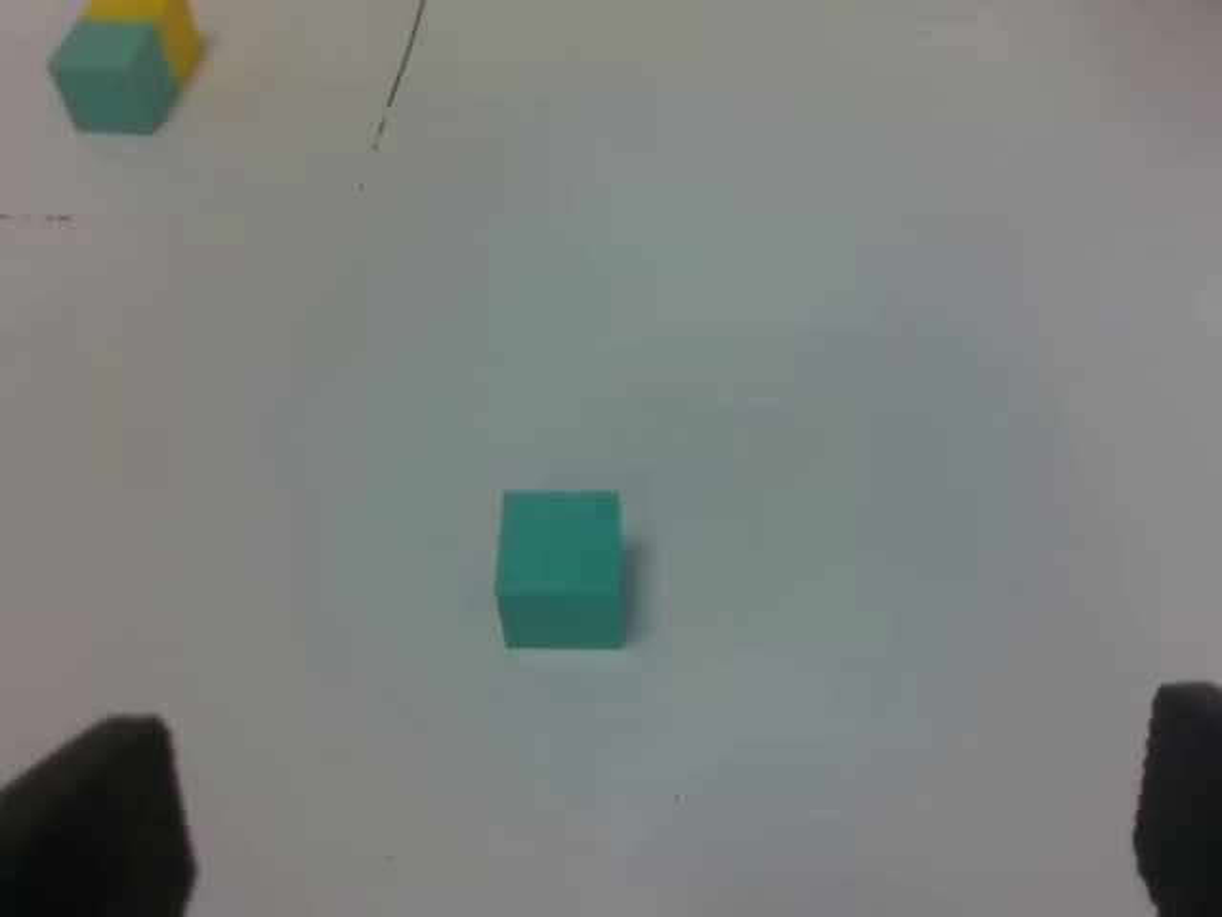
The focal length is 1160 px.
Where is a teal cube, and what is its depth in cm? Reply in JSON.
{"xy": [560, 568], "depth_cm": 37.8}
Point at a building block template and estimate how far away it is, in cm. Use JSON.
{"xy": [125, 67], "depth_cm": 54.0}
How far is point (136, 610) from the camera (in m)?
0.404
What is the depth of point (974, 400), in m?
0.469
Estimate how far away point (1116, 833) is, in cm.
35.8
